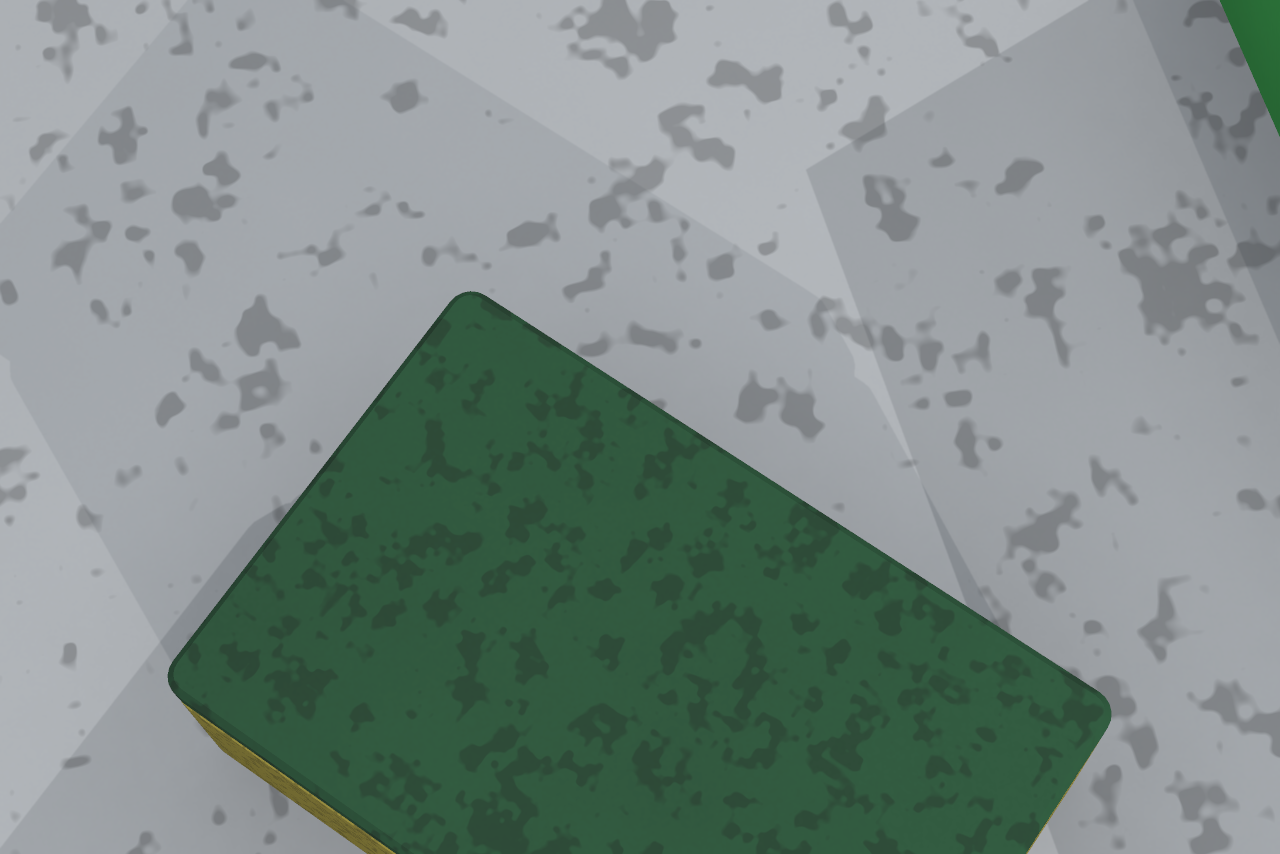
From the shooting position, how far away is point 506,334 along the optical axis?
1.216 ft

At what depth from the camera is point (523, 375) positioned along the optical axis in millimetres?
368

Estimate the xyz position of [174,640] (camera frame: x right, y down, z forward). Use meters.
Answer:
(-0.071, 0.032, 0.397)

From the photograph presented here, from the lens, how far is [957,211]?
16.40 inches

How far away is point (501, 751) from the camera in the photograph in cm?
35.0

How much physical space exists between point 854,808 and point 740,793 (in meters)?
0.015

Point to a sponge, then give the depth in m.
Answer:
[610,641], 0.355 m

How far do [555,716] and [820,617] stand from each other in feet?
0.126

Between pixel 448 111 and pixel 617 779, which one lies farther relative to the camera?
pixel 448 111

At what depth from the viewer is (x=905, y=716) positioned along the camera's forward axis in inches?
13.80

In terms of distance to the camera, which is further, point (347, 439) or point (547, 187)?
point (547, 187)

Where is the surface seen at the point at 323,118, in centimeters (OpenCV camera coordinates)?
(-5.2, -5.0, 42.5)

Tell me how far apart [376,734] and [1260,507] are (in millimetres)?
142

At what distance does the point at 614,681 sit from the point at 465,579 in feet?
0.083

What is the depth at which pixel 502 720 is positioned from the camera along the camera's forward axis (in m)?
0.352

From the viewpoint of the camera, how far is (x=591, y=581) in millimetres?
358

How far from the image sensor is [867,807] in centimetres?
34.6
